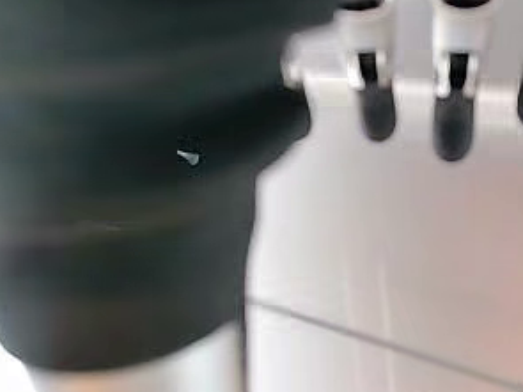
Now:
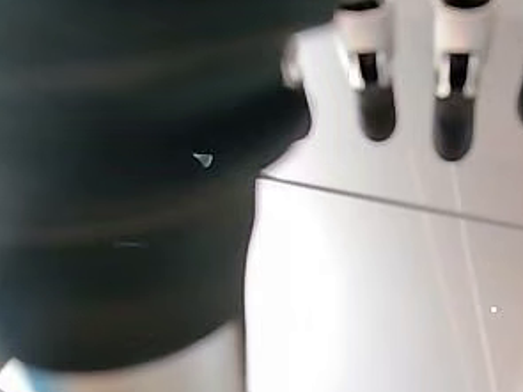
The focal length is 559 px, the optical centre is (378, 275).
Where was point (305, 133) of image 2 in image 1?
on the gripper
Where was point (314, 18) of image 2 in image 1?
on the gripper
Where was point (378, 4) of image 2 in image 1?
on the gripper
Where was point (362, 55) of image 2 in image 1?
on the gripper
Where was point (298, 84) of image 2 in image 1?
on the gripper
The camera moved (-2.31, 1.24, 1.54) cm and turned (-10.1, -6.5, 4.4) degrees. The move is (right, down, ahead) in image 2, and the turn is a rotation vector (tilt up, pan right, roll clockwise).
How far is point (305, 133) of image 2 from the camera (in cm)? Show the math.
Same point in image 1: it moves with the camera, so can't triangulate
Depth by eye ≈ 7.0 cm
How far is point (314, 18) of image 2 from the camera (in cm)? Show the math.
Same point in image 1: it moves with the camera, so can't triangulate
Depth by eye ≈ 6.4 cm
